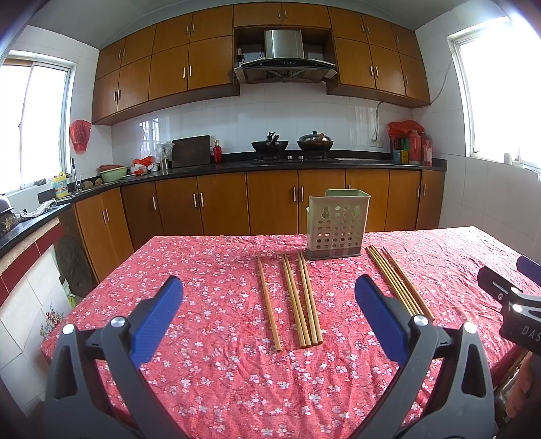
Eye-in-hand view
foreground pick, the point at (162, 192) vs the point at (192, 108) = the point at (162, 192)
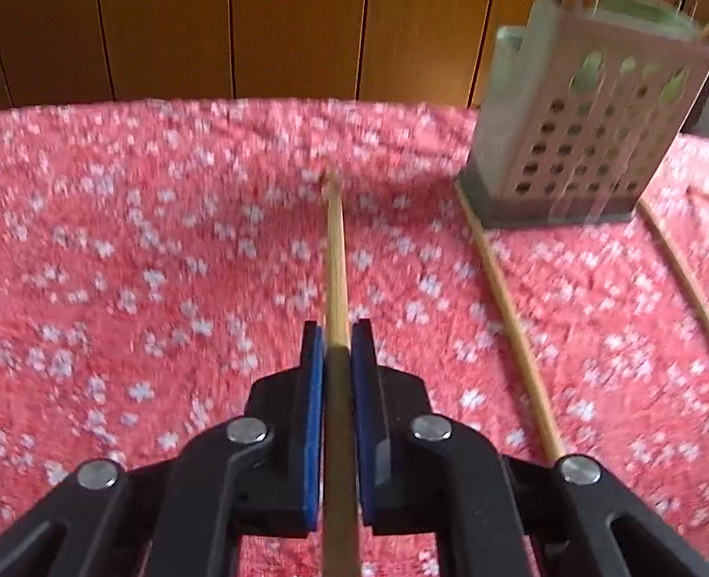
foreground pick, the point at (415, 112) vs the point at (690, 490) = the point at (690, 490)
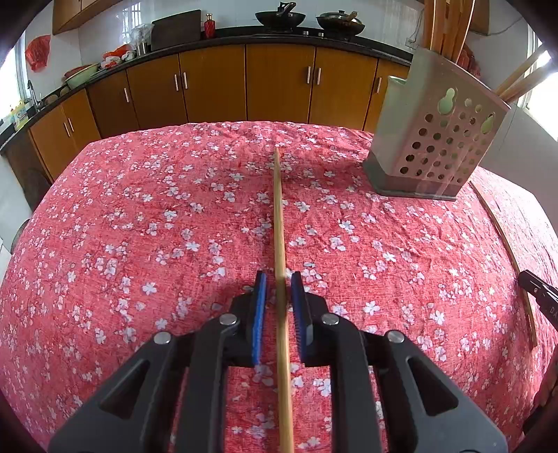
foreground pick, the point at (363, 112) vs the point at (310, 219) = the point at (310, 219)
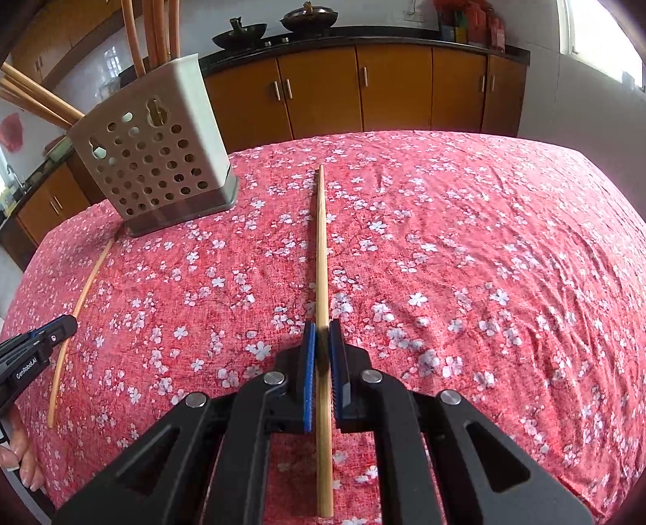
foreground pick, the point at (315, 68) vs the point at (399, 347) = the point at (399, 347)
